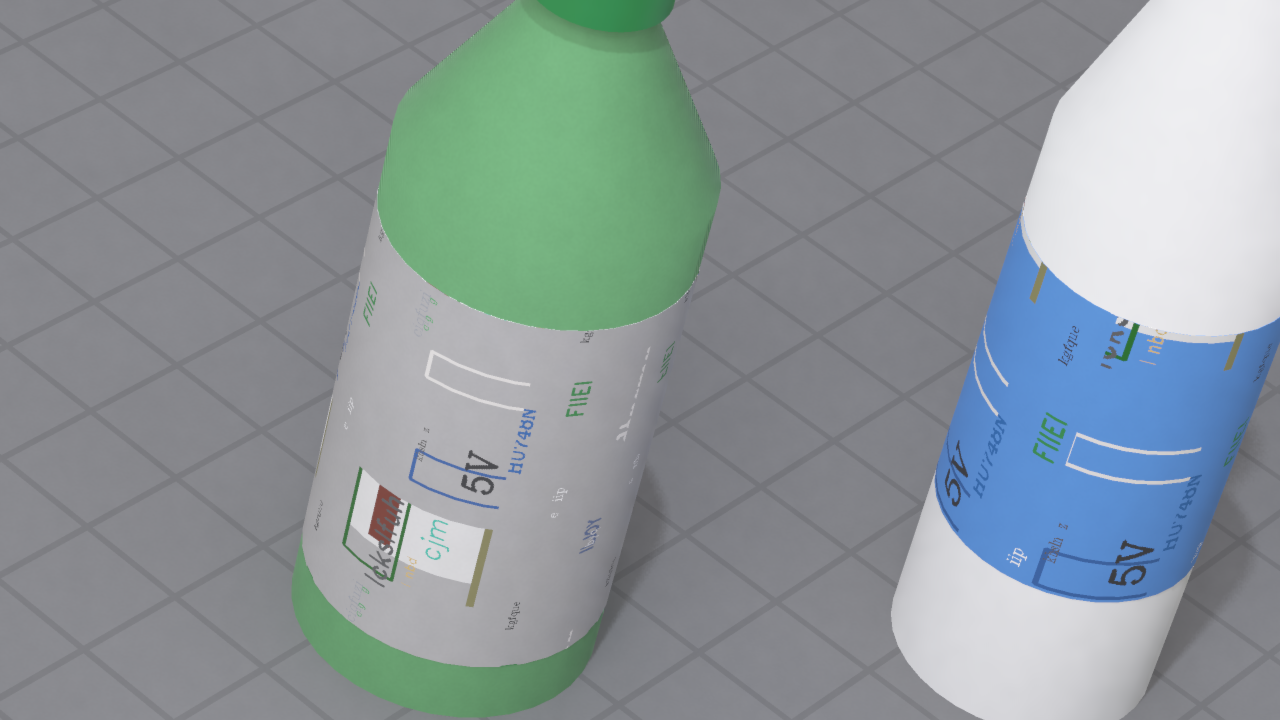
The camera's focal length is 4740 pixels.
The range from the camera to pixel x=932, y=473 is 110 cm.
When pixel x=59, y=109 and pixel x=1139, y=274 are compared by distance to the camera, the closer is pixel x=1139, y=274.
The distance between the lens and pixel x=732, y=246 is 115 cm.
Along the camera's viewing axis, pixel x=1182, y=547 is 101 cm out.
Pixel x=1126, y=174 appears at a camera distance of 95 cm.
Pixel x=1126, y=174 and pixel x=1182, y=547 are 10 cm apart.
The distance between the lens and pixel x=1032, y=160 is 120 cm.
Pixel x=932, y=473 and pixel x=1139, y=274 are 15 cm apart.
